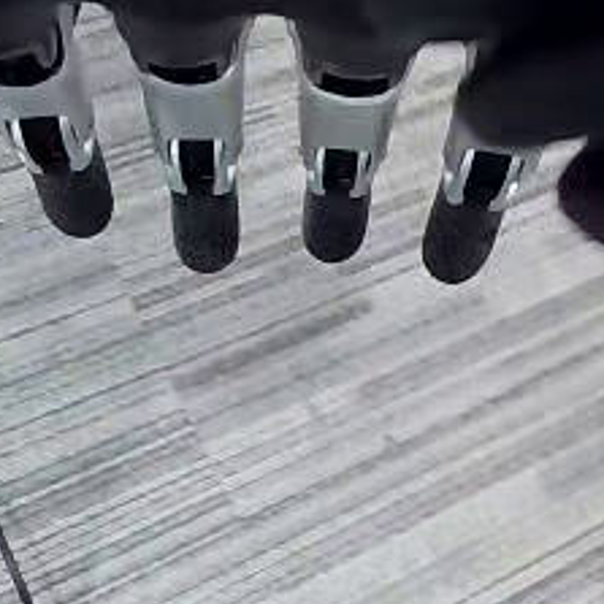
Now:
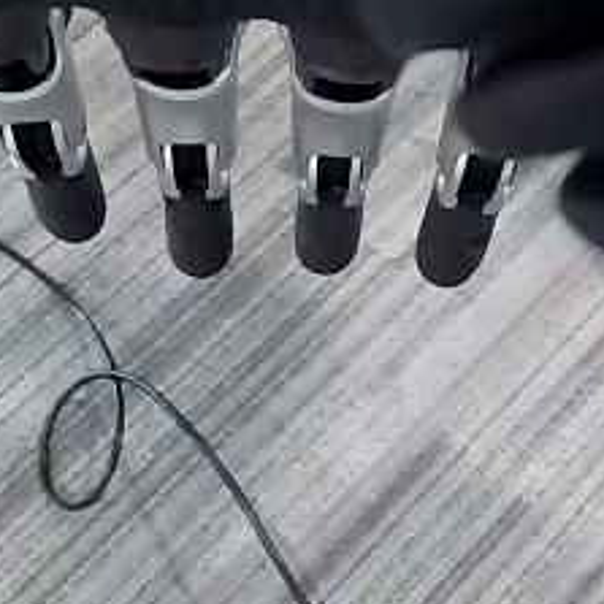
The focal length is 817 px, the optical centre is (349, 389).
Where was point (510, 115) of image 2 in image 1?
on the gripper
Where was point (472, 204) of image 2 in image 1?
on the gripper
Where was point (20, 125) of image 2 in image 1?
on the gripper
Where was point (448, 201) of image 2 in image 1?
on the gripper
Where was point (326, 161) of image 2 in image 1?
on the gripper
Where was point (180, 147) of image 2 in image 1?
on the gripper
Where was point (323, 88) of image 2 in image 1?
on the gripper
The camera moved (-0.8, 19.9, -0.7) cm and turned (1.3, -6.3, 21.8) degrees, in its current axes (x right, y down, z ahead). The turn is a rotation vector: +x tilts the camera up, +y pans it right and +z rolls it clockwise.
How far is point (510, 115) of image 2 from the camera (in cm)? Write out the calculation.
Same point in image 1: it moves with the camera, so can't triangulate
Depth by eye ≈ 7.0 cm
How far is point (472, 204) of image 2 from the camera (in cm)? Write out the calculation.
Same point in image 1: it moves with the camera, so can't triangulate
Depth by eye ≈ 14.4 cm
